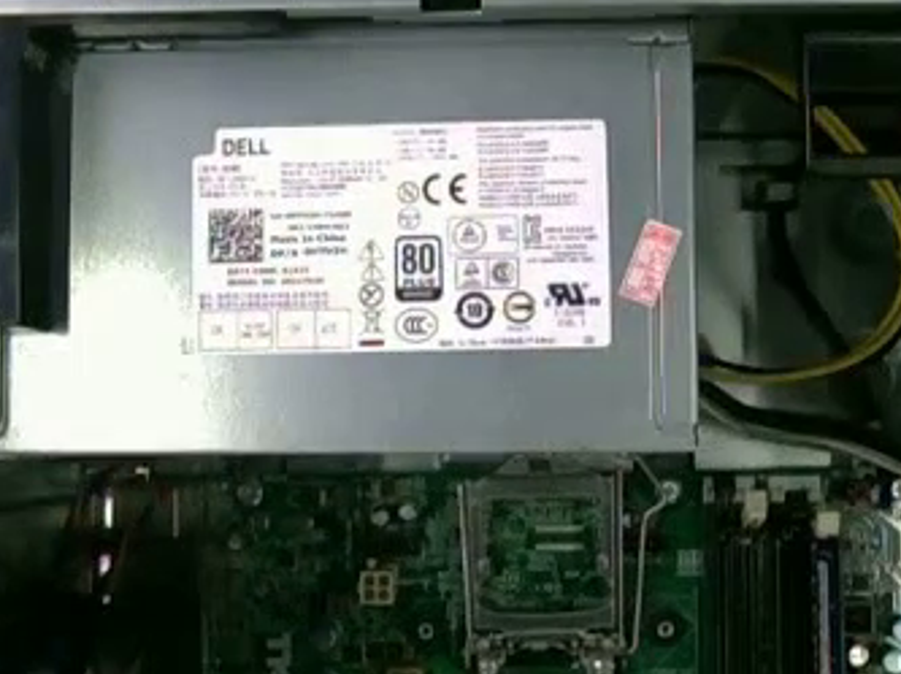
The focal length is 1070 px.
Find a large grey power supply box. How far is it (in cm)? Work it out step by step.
Location: (355, 242)
Edges: (71, 245), (667, 238)
Span in the image = sqrt((667 - 71)^2 + (245 - 238)^2) = 596 px
Real span ≈ 11.2 cm
Distance from the camera = focal length * real span / span in the image = 1070 * 11.2 / 596 = 20.1 cm
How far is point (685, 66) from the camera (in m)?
0.201
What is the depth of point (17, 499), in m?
0.238
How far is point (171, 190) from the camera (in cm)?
20.1
